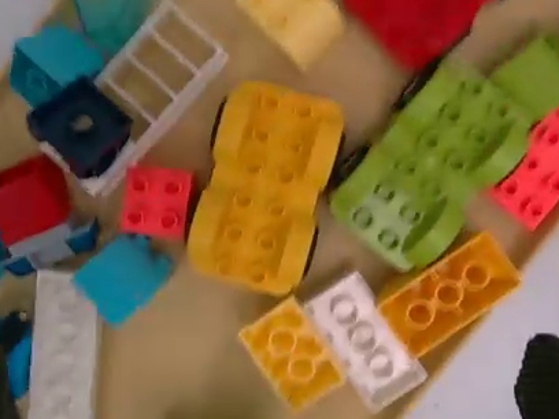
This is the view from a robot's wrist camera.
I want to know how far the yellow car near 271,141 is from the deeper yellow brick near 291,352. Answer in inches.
4.0in
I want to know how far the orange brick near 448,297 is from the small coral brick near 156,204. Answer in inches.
5.8in
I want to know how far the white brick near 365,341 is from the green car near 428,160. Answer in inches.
3.7in
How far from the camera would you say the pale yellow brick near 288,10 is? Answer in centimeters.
25.9cm
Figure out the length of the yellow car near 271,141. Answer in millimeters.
96mm
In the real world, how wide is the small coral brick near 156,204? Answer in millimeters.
33mm
